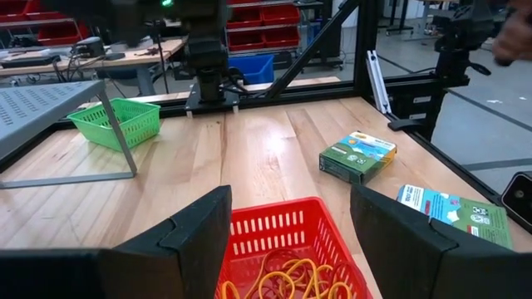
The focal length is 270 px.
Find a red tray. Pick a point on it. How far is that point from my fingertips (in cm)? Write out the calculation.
Where the fingertips would meet: pixel (293, 199), depth ≈ 11.0 cm
Red tray: pixel (279, 15), depth ≈ 375.0 cm
Forward = object depth − fingertip depth = 375.0 − 11.0 = 364.0 cm
Right of the fingertips ≈ 15.1 cm
Down from the fingertips ≈ -193.3 cm
Distance = √(forward² + right² + down²) = √(364.0² + 15.1² + (-193.3)²) = 412.4 cm
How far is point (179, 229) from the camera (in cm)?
6.9
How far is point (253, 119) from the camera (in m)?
0.59
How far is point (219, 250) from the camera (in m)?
0.09
